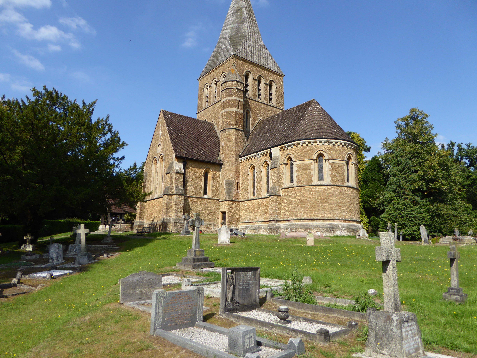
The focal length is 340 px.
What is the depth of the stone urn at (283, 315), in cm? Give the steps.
Edge pixels: (283, 305), (283, 324)
Physical size ≈ 35.2 cm
Apparent size = 324 − 305 = 19 px
Distance = focal length × physical size ÷ apparent size = 340 × 35.2 ÷ 19 = 629.9 cm
